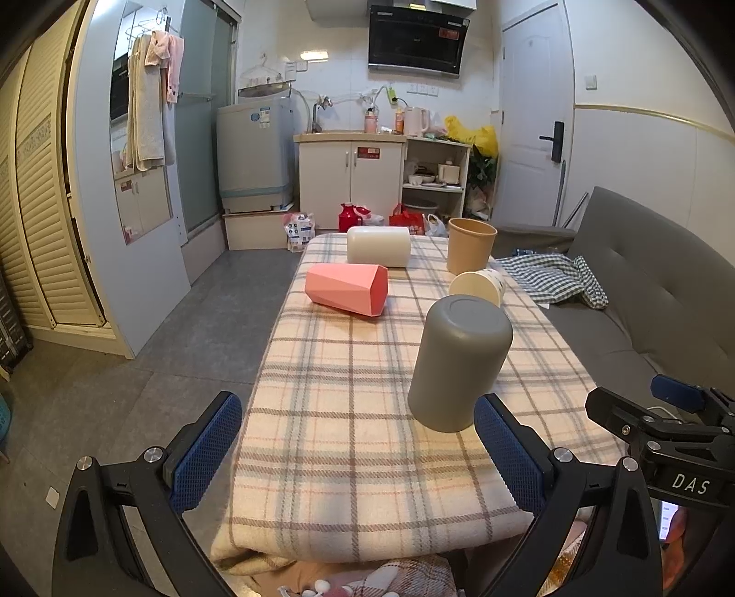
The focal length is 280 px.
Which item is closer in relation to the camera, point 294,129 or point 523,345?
point 523,345

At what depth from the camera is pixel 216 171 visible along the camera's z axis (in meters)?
1.643

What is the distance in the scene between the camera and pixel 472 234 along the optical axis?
0.417 meters

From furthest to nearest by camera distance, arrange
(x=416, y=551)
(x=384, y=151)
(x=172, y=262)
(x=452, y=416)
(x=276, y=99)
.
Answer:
(x=384, y=151) > (x=276, y=99) > (x=172, y=262) > (x=452, y=416) > (x=416, y=551)

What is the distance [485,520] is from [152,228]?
58.57 inches

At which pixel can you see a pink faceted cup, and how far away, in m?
(347, 289), 0.331 m

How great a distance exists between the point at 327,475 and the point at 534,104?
210.6cm

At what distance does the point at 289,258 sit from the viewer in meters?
1.785

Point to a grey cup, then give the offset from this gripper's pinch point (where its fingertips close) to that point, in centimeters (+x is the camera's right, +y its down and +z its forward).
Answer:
[459, 363], offset (7.0, -0.2, 5.0)

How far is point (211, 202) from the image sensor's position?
166.1 cm

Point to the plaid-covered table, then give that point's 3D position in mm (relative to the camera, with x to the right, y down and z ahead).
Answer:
[349, 442], at (-6, 103, 212)

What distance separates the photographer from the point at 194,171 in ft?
4.489

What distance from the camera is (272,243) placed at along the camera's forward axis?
1917 mm

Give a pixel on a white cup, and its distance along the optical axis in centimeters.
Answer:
[379,246], 44.7 centimeters

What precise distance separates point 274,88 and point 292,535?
8.120 ft

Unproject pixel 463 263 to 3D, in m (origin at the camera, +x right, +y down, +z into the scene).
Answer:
(0.183, -0.087, 0.456)

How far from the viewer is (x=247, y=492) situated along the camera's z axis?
16.8 centimetres

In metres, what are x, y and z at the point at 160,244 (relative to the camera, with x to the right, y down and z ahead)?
(-0.963, -0.339, 1.106)

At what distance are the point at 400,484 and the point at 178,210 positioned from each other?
1636 mm

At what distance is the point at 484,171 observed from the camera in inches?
69.83

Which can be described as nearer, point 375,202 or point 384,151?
point 384,151
